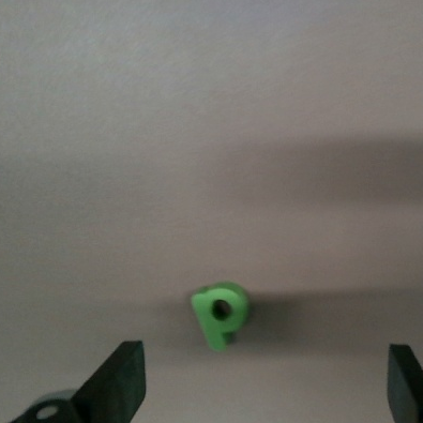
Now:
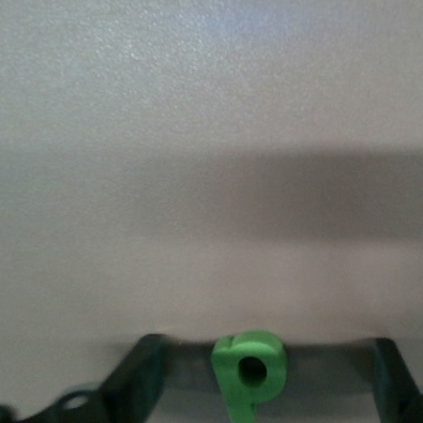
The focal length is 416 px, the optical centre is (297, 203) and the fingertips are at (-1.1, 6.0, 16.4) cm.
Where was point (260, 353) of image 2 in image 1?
[227, 297]
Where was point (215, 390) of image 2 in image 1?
[198, 326]
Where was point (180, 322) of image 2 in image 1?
[169, 278]
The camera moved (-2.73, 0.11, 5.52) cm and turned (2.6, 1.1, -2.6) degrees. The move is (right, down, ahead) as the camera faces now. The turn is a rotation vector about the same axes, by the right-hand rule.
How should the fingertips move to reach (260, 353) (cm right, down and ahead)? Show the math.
Same point in image 1: (227, 297)
Lens distortion: small
Corrected for the turn = (227, 297) rotated by (-2.6, -1.1, 2.6) degrees = (213, 314)
Shift in x = 213 - 260 = -47 px
Pixels from centre = 213 - 297 = -84 px
Depth = (focal length * move right - pixels from centre * move ahead) / shift = (416 * (-2.73) - (-84) * 5.52) / (-47) = (-1135.68 - (-463.68)) / (-47) = -672 / (-47) = 14.3 cm
Right of the camera = (x - centre x) * depth / focal length = (260 - 297) * 14.3 / 416 = -1.3 cm
Down from the camera = (y - centre y) * depth / focal length = (353 - 203) * 14.3 / 416 = 5.2 cm
From the fingertips = (right, down, depth) - fingertips = (-1.3, 5.2, 14.3) - (-1.1, 6.0, 16.4) = (-0.2, -0.8, -2.1) cm
Between the fingers? yes
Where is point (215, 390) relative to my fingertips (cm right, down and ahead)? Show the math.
Same point in image 1: (198, 326)
Lens distortion: small
Corrected for the turn = (198, 326) rotated by (-2.6, -1.1, 2.6) degrees = (182, 343)
Shift in y = 343 - 390 = -47 px
Pixels from centre = 343 - 203 = 140 px
Depth = (focal length * move down - pixels from centre * move ahead) / shift = (416 * 0.11 - 140 * 5.52) / (-47) = (45.76 - 772.8) / (-47) = -727.04 / (-47) = 15.5 cm
Right of the camera = (x - centre x) * depth / focal length = (215 - 297) * 15.5 / 416 = -3.1 cm
Down from the camera = (y - centre y) * depth / focal length = (390 - 203) * 15.5 / 416 = 7.0 cm
From the fingertips = (right, down, depth) - fingertips = (-3.1, 7.0, 15.5) - (-1.1, 6.0, 16.4) = (-2.0, 1.0, -0.9) cm
Between the fingers? yes
